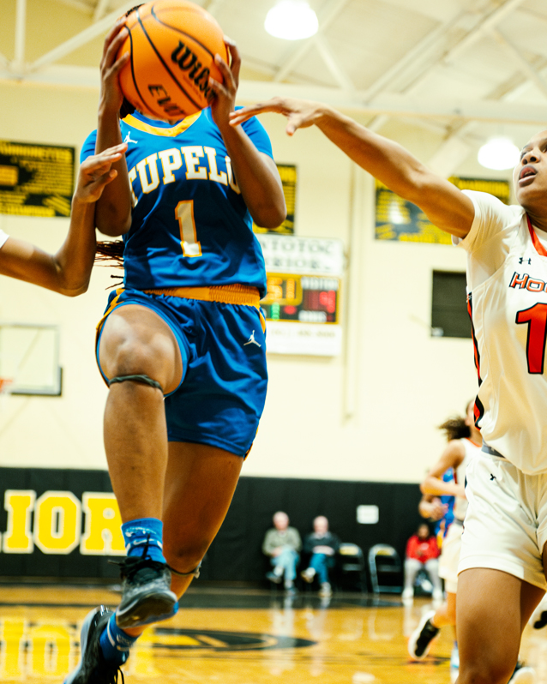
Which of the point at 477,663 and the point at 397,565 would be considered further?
the point at 397,565

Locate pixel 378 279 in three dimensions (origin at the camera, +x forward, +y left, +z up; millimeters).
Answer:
(16546, -1857, 1112)

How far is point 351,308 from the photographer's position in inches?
645

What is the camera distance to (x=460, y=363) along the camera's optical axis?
655 inches

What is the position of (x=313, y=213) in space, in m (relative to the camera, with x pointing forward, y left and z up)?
(16.42, -0.70, 2.26)

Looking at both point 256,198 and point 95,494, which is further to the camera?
point 95,494

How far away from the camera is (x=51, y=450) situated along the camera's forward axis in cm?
1527

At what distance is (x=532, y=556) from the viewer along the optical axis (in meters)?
2.89

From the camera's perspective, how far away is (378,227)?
54.5 ft

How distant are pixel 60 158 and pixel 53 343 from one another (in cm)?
313

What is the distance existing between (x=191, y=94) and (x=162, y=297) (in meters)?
0.62

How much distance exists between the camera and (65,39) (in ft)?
52.3

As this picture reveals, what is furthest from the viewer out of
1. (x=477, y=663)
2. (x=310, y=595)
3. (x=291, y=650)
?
(x=310, y=595)

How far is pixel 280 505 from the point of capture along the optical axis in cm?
1559

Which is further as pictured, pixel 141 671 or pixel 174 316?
pixel 141 671

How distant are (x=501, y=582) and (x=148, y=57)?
1893 mm

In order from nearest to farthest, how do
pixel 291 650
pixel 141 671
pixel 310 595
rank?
pixel 141 671
pixel 291 650
pixel 310 595

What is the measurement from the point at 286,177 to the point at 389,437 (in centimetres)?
490

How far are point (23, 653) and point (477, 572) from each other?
514 centimetres

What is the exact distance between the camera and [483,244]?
3.12m

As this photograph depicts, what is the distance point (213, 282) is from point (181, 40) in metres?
0.73

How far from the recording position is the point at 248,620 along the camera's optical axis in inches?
403

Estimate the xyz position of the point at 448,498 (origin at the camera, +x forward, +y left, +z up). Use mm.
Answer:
(8188, -1546, -1380)
